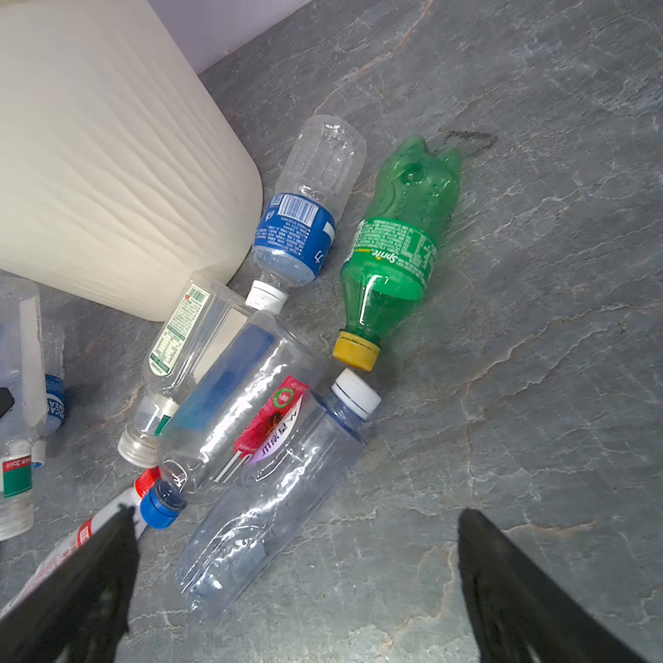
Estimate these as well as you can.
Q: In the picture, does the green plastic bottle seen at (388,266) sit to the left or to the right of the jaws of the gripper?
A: Right.
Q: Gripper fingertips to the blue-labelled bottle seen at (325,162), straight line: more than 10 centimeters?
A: Yes.
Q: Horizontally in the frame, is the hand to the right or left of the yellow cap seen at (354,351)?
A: Left.
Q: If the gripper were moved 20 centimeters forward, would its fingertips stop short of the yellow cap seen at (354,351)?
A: No.
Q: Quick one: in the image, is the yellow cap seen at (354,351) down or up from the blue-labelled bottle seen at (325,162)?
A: Down.
